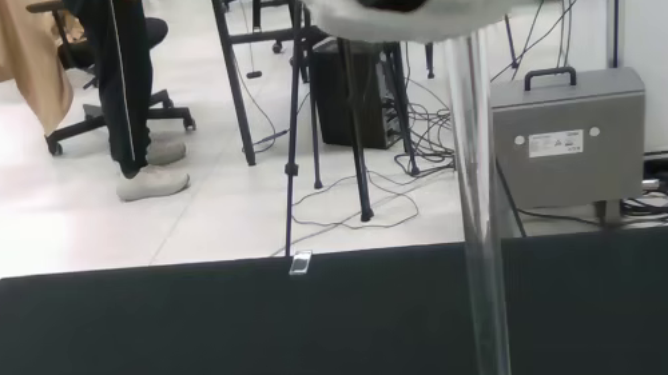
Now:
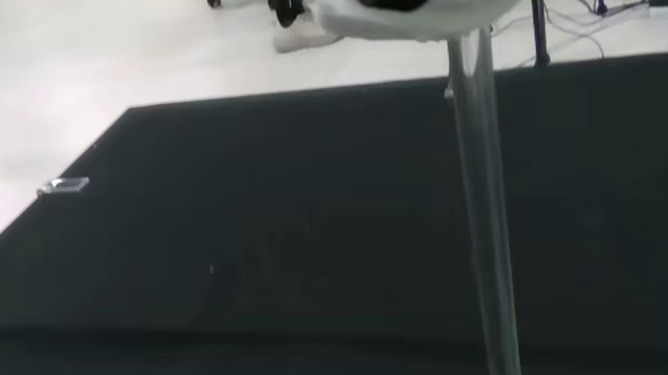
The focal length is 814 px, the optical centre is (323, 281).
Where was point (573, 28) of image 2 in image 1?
[392, 187]
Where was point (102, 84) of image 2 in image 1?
out of view
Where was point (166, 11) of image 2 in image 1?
[5, 158]
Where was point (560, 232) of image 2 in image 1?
out of view
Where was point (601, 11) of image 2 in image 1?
[415, 173]
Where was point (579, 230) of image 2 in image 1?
out of view
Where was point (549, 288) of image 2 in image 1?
out of view
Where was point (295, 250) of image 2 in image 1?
out of view
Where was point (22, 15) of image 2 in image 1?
out of view
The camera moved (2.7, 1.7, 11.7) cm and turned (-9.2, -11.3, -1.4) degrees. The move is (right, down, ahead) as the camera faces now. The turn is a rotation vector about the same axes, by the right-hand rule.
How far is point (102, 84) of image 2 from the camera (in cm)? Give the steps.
In image 1: out of view, so can't triangulate
Depth by eye ≈ 303.2 cm
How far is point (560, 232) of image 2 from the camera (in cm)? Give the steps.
In image 1: out of view, so can't triangulate
Depth by eye ≈ 48.8 cm
